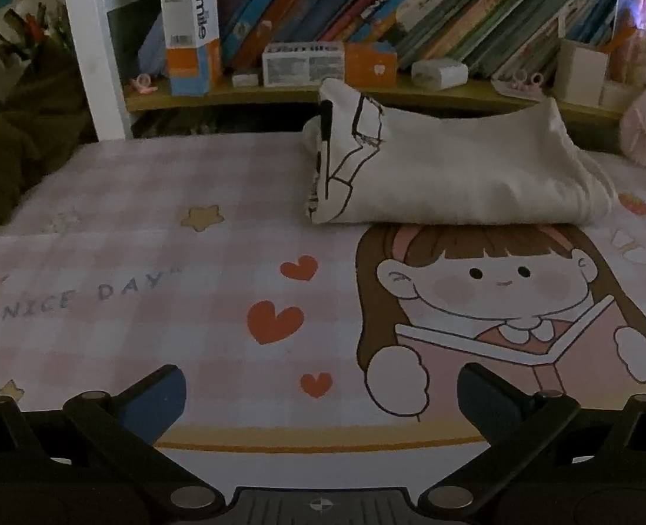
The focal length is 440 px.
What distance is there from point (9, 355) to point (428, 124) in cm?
38.6

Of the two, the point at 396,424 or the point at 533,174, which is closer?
the point at 396,424

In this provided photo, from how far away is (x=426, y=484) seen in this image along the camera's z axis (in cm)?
17.8

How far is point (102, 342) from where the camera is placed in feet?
0.793

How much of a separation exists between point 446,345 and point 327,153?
154 millimetres

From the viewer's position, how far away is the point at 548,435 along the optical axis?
7.1cm

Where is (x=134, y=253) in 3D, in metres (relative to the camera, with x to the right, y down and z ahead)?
(-0.139, -0.007, 0.305)

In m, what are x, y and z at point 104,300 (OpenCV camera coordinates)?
(-0.147, 0.025, 0.269)

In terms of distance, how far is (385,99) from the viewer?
17.50 inches

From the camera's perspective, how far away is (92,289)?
0.277 metres

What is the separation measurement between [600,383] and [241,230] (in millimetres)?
263

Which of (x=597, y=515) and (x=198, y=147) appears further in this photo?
(x=198, y=147)

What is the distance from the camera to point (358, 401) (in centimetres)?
21.3

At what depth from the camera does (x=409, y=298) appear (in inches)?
10.48

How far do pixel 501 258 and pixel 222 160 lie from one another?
266 millimetres

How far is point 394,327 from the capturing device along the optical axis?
0.250 metres

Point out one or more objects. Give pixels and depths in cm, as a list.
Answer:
- desk mat [99, 328]: 25.1 cm

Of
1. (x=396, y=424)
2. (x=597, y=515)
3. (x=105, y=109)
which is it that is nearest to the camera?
(x=597, y=515)
